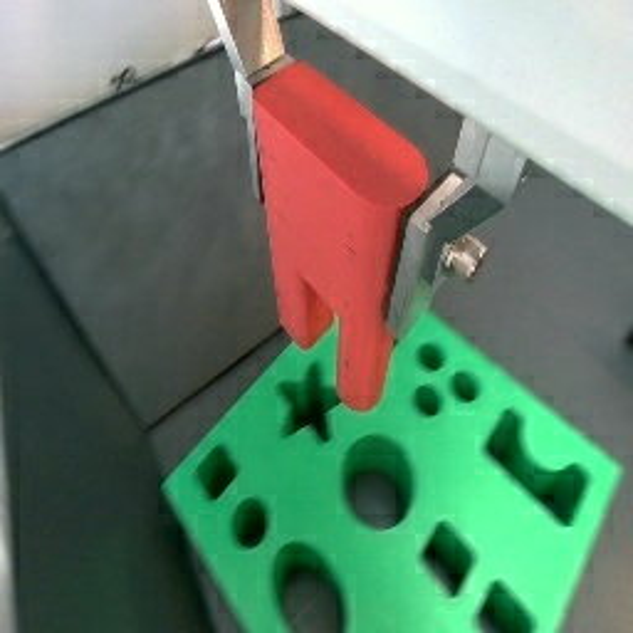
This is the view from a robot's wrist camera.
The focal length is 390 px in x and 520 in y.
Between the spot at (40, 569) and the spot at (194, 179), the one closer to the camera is the spot at (40, 569).
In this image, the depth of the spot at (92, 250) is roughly 33.4 cm.
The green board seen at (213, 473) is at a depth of 30.3 cm.
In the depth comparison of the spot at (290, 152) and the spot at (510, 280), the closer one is the spot at (290, 152).
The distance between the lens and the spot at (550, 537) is 24.5 cm.
